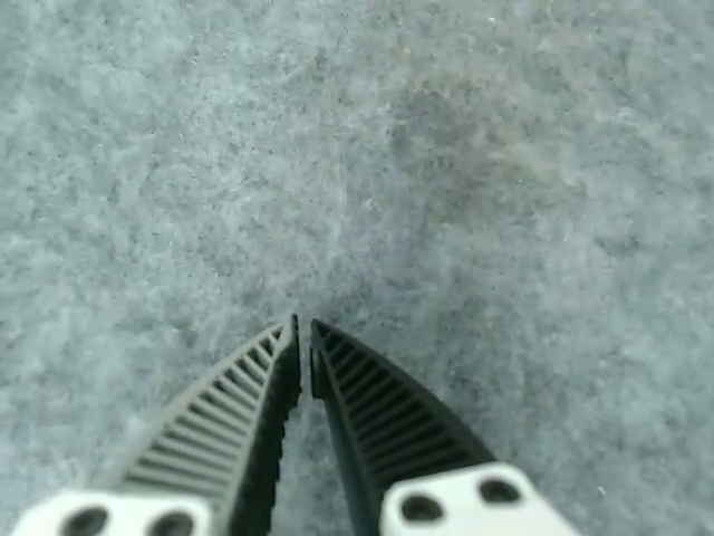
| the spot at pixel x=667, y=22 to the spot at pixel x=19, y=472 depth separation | 4 centimeters. |
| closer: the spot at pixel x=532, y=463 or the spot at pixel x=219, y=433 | The spot at pixel x=219, y=433. |
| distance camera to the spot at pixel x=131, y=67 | 15 centimeters. |
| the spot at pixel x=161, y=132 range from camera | 14 centimeters. |
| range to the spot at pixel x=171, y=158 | 14 centimeters. |
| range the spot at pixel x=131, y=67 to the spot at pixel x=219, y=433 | 11 centimeters. |
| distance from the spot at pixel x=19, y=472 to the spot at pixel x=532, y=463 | 13 centimeters. |
